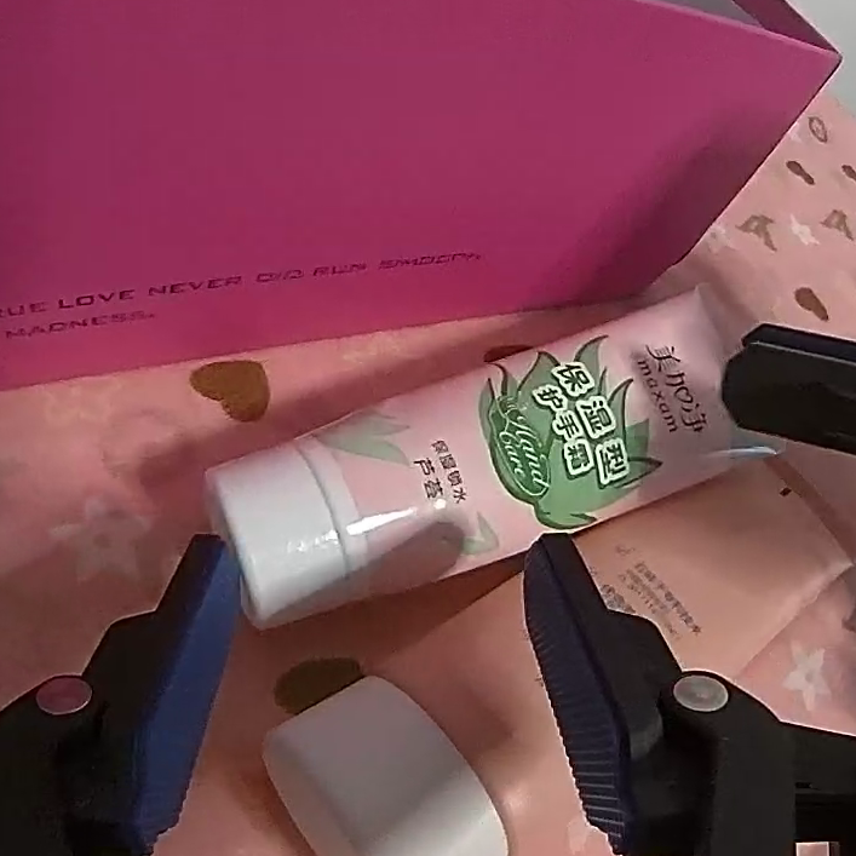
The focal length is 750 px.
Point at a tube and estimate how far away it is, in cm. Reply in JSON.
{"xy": [444, 480], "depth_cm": 13.6}
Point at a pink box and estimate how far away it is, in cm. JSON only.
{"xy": [7, 58], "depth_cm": 9.1}
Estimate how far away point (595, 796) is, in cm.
7.6
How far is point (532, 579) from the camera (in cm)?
11.2
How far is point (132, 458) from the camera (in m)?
0.156
